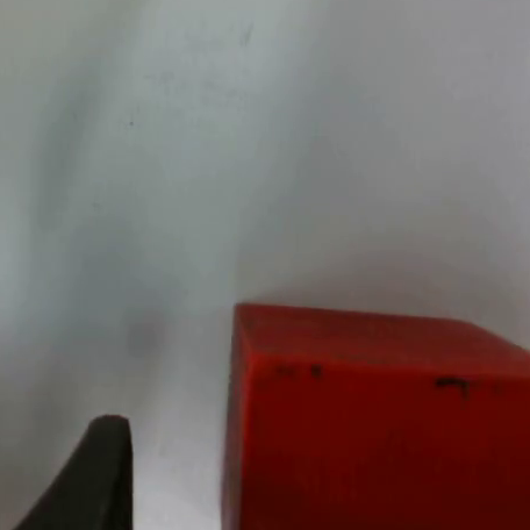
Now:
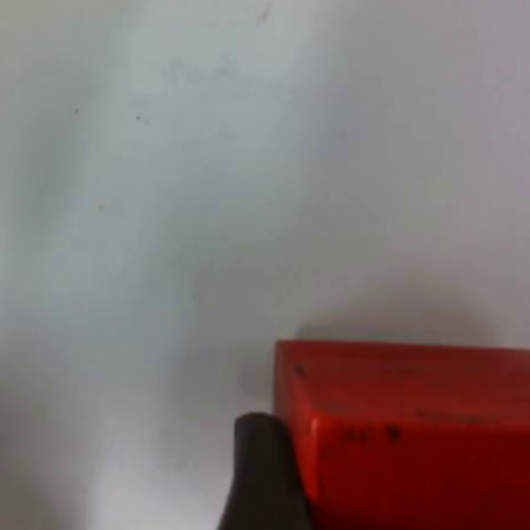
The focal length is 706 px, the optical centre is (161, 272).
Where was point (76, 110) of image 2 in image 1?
[74, 116]
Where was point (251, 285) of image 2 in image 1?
[232, 281]
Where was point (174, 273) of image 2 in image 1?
[162, 269]
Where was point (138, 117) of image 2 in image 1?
[132, 124]
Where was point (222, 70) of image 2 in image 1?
[209, 83]
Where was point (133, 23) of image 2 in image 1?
[128, 39]
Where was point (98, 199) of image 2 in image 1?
[92, 198]
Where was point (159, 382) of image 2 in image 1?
[145, 371]
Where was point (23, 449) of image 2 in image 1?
[15, 433]
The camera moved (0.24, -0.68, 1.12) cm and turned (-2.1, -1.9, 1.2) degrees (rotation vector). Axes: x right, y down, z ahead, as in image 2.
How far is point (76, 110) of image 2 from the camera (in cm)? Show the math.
Same point in image 1: (74, 116)
Lens distortion: small
With the camera's turn undone = (74, 116) rotated by (2.1, 1.9, -1.2) degrees = (93, 91)
Parallax in y = 91 − 110 = -19 px
Pixels from centre = 91 − 272 = -181 px
Depth = (focal length × move down − pixels from centre × move ahead) / parallax = (706 × (-0.68) − (-181) × 1.12) / (-19) = (-480.08 − (-202.72)) / (-19) = -277.36 / (-19) = 14.6 cm
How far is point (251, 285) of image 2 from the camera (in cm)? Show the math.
Same point in image 1: (232, 281)
Lens distortion: small
With the camera's turn undone = (232, 281) rotated by (2.1, 1.9, -1.2) degrees = (256, 253)
Parallax in y = 253 − 285 = -32 px
Pixels from centre = 253 − 272 = -19 px
Depth = (focal length × move down − pixels from centre × move ahead) / parallax = (706 × (-0.68) − (-19) × 1.12) / (-32) = (-480.08 − (-21.28)) / (-32) = -458.8 / (-32) = 14.3 cm
